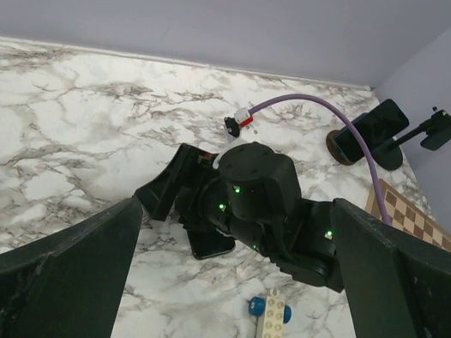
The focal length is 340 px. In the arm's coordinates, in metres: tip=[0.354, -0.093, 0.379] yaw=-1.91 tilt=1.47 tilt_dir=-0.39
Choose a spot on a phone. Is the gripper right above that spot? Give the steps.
Phone: pixel (211, 244)
Spot straight below the gripper: (110, 321)
Error right in the picture ≈ 0.123 m
Error up in the picture ≈ 0.118 m
Picture right, in the arm's axes = (cos(yaw), sin(yaw)) = (cos(-1.91), sin(-1.91)) = (-0.333, -0.943)
Picture up, in the arm's axes = (-sin(yaw), cos(yaw)) = (0.943, -0.333)
Move = error right * picture right + error up * picture up = 0.123 * (-0.333, -0.943) + 0.118 * (0.943, -0.333) = (0.070, -0.155) m
New position = tip + move = (0.354, -0.093) + (0.070, -0.155) = (0.424, -0.248) m
Length of the move = sqrt(0.070^2 + (-0.155)^2) = 0.170 m
Lined up (within 0.02 m)? 0.170 >= 0.02, so no
